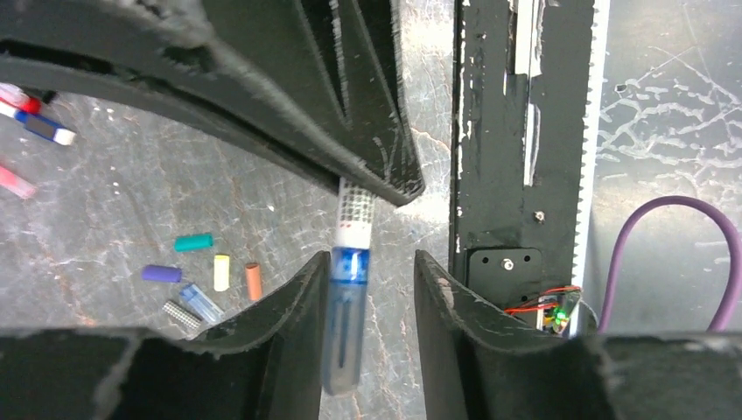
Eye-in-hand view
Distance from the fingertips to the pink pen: 13 in.
